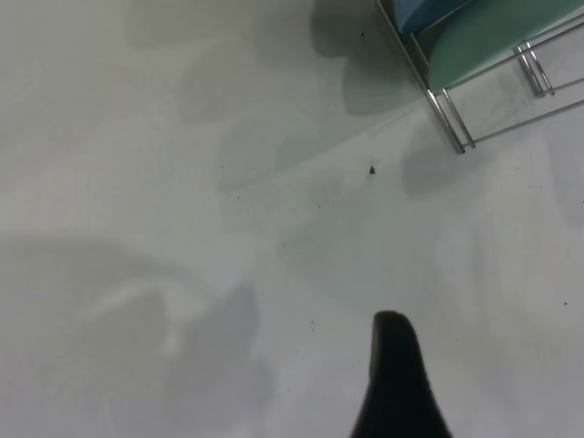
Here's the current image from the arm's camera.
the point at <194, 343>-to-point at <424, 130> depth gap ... 0.066 meters
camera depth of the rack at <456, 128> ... 0.339 meters
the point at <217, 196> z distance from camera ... 0.274 meters
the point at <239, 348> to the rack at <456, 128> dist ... 0.184 meters
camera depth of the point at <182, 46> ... 0.273 meters
